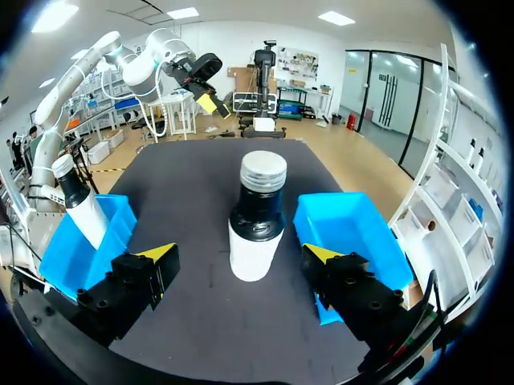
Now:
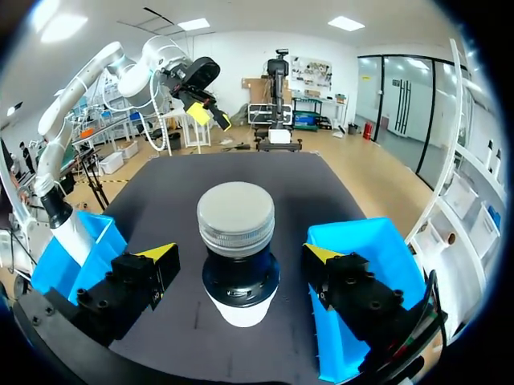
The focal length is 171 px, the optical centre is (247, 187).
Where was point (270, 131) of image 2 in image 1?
[254, 119]
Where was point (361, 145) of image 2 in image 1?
[344, 135]
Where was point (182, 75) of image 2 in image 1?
[189, 68]
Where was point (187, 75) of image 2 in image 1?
[194, 69]
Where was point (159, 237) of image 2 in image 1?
[167, 214]
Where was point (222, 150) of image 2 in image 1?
[207, 137]
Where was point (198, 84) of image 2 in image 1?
[203, 77]
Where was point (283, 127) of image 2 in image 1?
[267, 116]
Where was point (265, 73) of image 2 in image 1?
[252, 62]
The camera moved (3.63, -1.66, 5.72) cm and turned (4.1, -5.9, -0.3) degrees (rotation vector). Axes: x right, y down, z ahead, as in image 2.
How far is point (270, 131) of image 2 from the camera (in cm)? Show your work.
Match in image 1: (254, 119)
Lens distortion: small
Without the rotation = (254, 119) rotated by (-4.1, 5.9, 0.3) degrees = (272, 132)
Parallax in x = 272 − 270 = 2 px, too small to triangulate
Depth by eye ≈ 236.6 cm
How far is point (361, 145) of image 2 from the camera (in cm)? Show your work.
Match in image 1: (344, 135)
Lens distortion: too large to triangulate
Depth by eye ≈ 290.7 cm
